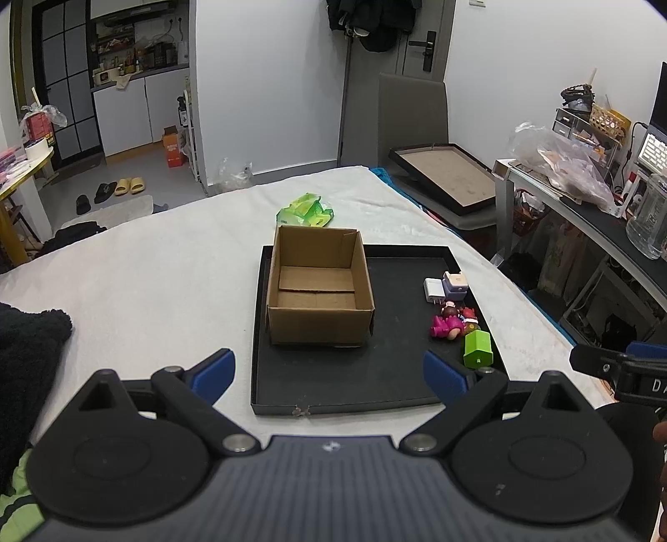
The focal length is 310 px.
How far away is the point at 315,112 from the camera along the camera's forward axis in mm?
1725

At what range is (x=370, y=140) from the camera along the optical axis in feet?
5.524

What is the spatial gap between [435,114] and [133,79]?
7.802ft

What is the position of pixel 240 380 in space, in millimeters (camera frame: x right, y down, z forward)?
(-134, 157, 437)

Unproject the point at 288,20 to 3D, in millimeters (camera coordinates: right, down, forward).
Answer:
(-218, -1388, 1230)

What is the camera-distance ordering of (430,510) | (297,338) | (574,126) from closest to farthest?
(430,510), (297,338), (574,126)

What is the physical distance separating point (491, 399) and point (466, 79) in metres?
1.357

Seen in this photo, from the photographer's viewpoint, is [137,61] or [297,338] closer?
[297,338]

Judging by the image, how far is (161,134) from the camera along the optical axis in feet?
7.344

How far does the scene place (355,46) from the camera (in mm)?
1460

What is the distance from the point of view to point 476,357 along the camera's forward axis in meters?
0.459

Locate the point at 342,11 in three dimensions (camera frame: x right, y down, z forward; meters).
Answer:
(0.067, -1.298, 1.095)

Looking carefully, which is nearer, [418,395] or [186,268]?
[418,395]

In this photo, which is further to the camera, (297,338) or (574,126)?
(574,126)

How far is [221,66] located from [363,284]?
148.0cm

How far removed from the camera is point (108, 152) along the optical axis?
6.769ft

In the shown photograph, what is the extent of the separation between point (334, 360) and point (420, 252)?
1.076ft

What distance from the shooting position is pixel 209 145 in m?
1.528

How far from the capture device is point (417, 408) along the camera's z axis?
42.1cm

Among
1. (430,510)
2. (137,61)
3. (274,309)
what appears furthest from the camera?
(137,61)

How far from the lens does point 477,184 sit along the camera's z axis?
1.031m

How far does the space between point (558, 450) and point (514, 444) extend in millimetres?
11

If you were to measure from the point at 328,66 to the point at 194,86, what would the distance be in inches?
31.24
